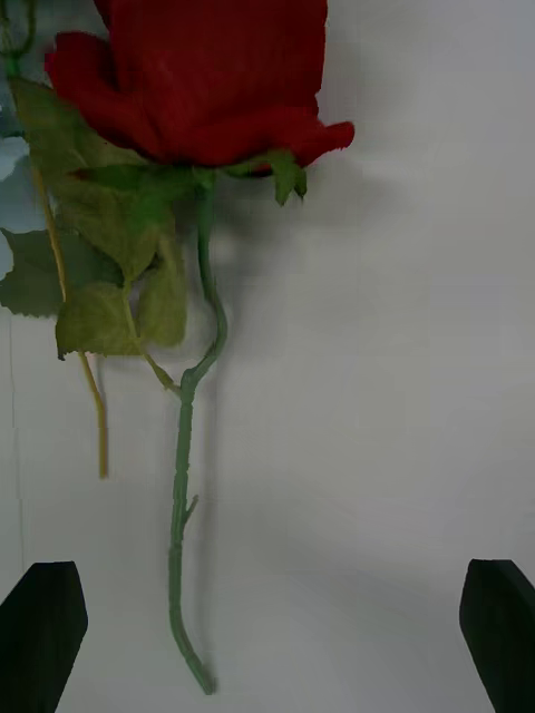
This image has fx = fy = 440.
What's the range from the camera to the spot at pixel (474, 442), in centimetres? 16.4
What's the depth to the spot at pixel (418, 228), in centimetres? 15.5
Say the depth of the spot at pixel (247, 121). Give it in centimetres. 11.8
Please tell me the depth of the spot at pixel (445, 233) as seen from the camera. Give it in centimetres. 15.3
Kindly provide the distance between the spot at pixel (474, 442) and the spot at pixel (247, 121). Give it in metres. 0.135
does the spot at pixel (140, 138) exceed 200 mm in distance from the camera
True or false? false
